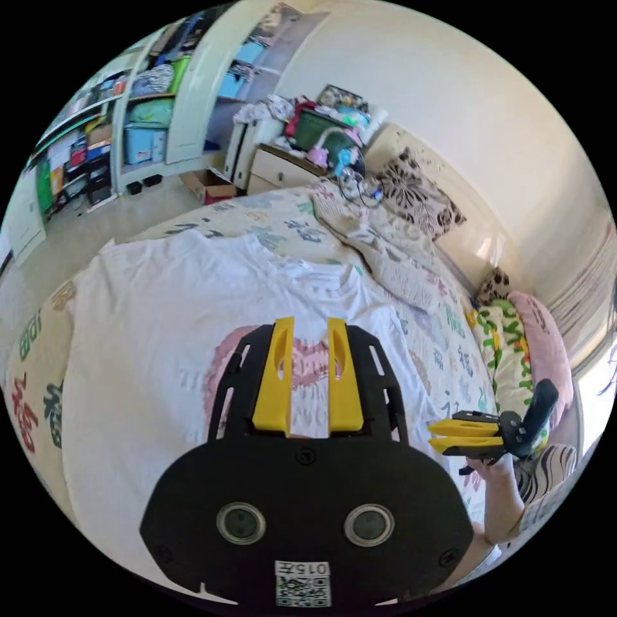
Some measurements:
pixel (408, 328) depth = 42.3 cm
pixel (393, 355) z-depth = 33.0 cm
pixel (238, 267) depth = 29.0 cm
direct distance pixel (454, 364)–pixel (408, 328) = 23.6 cm
